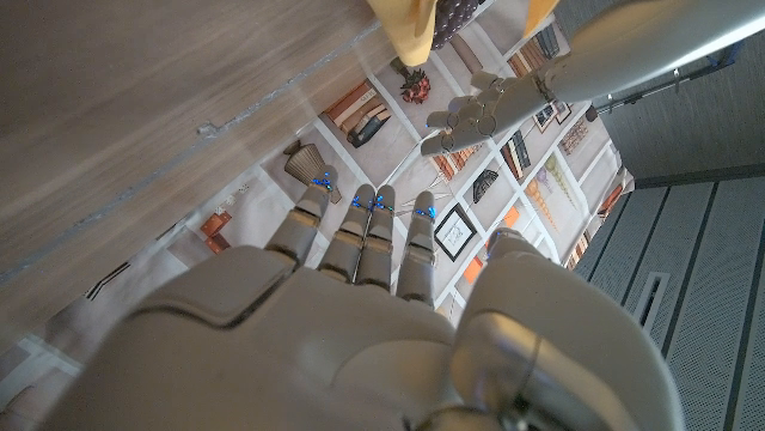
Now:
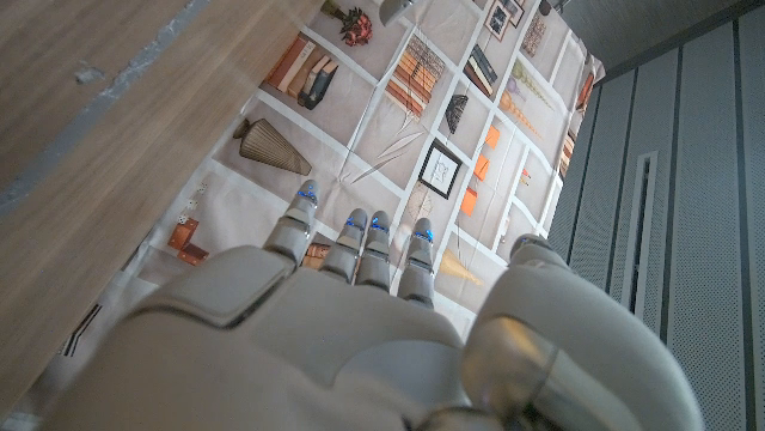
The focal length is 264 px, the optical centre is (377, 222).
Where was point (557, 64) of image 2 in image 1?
[590, 167]
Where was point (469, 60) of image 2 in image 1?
[508, 142]
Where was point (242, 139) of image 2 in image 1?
[290, 156]
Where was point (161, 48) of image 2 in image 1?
[261, 106]
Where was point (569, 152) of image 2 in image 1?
[581, 252]
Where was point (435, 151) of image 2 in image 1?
[455, 215]
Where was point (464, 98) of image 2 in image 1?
[494, 175]
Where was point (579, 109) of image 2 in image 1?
[600, 214]
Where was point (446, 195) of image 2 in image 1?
[453, 258]
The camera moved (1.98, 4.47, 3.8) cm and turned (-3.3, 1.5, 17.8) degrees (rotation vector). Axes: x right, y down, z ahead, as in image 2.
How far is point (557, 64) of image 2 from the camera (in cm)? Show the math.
Match in image 1: (590, 167)
Lens distortion: small, but non-square pixels can throw off triangulation
Depth ~ 86.8 cm
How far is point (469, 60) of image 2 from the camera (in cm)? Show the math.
Match in image 1: (508, 142)
Lens distortion: small, but non-square pixels can throw off triangulation
Depth ~ 69.6 cm
